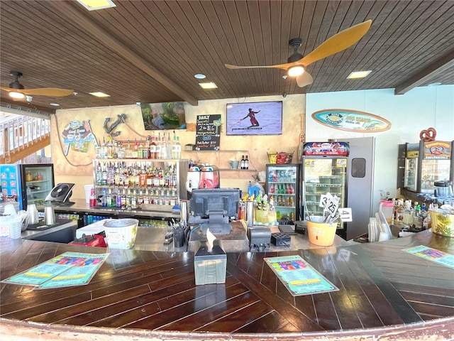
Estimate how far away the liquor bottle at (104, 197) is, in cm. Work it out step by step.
Edges: (104, 188), (104, 206)
Actual span ≈ 38.2 cm
Span in the image = 206 - 188 = 18 px
Focal length ≈ 220 px
Distance from the camera = focal length * actual span / span in the image = 220 * 38.2 / 18 = 466.9 cm
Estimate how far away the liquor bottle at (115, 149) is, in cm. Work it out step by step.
Edges: (115, 140), (115, 158)
Actual span ≈ 39.2 cm
Span in the image = 158 - 140 = 18 px
Distance from the camera = focal length * actual span / span in the image = 220 * 39.2 / 18 = 479.1 cm
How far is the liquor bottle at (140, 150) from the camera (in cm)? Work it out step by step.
Edges: (140, 141), (140, 158)
Actual span ≈ 35.4 cm
Span in the image = 158 - 141 = 17 px
Distance from the camera = focal length * actual span / span in the image = 220 * 35.4 / 17 = 458.1 cm
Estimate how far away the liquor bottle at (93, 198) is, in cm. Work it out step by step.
Edges: (92, 187), (92, 207)
Actual span ≈ 40.4 cm
Span in the image = 207 - 187 = 20 px
Distance from the camera = focal length * actual span / span in the image = 220 * 40.4 / 20 = 444.4 cm
